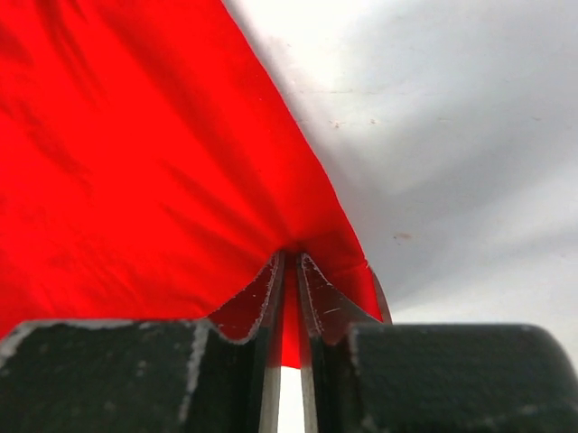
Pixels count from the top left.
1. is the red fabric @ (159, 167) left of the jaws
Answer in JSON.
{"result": true}
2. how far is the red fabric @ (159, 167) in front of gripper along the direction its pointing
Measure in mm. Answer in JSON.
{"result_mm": 24}
